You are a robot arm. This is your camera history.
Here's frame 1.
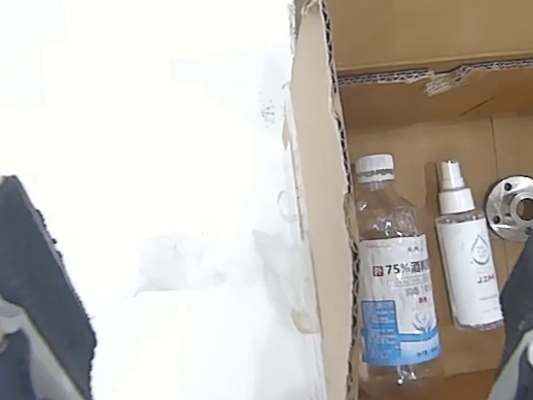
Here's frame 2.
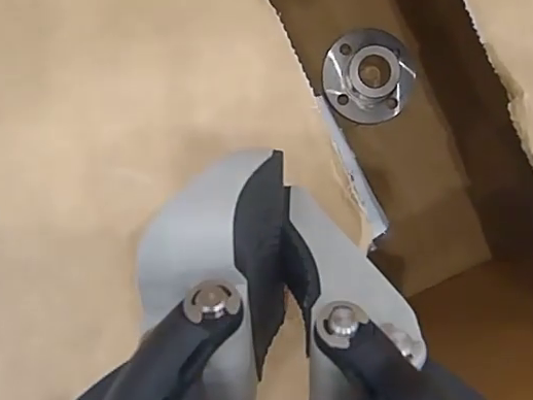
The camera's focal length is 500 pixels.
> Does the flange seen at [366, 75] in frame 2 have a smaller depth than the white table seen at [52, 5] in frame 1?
yes
